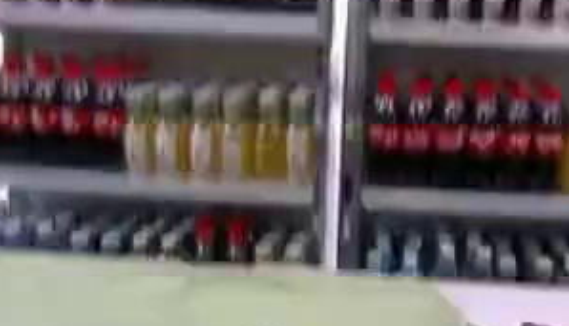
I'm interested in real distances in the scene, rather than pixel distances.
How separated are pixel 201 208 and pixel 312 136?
42.7 centimetres

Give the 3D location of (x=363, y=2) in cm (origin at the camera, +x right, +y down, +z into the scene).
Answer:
(16.7, -32.9, 132.3)

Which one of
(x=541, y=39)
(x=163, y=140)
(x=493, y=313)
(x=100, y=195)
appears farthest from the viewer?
(x=100, y=195)

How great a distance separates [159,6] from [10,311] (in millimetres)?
1003

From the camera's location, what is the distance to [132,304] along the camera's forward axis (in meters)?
0.620

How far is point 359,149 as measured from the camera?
1.368m

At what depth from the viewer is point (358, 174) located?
4.500 feet

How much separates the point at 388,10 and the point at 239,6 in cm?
33.1

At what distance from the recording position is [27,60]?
5.492 feet

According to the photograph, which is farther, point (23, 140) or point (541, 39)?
point (23, 140)

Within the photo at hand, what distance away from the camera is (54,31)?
71.45 inches

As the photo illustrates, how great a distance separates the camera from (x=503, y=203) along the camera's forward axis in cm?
132.5

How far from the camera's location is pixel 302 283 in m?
0.673

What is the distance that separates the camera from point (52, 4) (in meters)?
1.528

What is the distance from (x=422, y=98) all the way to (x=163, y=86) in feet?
2.022

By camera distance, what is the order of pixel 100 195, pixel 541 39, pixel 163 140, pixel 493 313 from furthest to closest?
pixel 100 195, pixel 163 140, pixel 541 39, pixel 493 313

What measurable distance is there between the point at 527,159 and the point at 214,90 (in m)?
0.724

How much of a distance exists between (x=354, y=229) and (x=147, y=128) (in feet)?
1.686

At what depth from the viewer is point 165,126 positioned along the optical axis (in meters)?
1.476

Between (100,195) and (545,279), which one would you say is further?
(100,195)

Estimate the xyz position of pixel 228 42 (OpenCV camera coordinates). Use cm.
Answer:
(-13.8, -30.9, 171.6)

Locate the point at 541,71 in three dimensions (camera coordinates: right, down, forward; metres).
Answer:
(0.666, -0.240, 1.582)

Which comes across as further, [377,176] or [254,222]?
[254,222]
